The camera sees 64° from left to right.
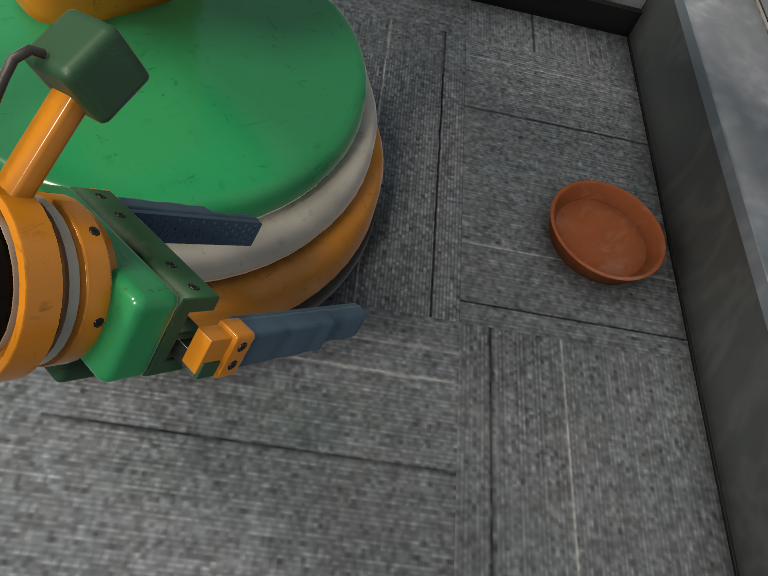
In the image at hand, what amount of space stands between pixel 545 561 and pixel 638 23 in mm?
843

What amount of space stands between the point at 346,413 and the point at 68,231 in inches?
16.25

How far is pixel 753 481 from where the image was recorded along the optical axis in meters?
0.578

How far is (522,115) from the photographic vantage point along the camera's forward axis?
86.0 cm

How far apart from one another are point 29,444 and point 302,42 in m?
0.423

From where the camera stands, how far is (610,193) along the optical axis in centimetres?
78.2

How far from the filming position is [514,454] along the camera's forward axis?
598 millimetres

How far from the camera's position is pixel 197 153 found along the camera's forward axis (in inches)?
18.13

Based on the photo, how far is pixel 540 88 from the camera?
89.8cm

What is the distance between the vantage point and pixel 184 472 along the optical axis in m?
0.532

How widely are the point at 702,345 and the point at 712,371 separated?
3.5cm

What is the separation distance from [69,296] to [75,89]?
6.6 cm

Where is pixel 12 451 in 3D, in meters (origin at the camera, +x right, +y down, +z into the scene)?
(-0.314, 0.138, 0.514)

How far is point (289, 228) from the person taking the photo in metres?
0.495

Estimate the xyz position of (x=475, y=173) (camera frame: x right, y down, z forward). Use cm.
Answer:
(11.8, -14.7, 78.4)

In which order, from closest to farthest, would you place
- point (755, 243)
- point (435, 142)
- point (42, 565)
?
point (42, 565)
point (755, 243)
point (435, 142)

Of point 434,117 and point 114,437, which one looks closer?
point 114,437

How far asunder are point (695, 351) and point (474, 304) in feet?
0.858

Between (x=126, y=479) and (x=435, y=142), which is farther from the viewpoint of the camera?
(x=435, y=142)

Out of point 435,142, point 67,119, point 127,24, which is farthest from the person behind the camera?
point 435,142

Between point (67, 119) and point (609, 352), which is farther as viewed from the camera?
point (609, 352)

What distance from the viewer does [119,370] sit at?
0.731 ft

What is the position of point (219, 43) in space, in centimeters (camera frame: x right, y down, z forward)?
(-14.2, -21.1, 52.6)
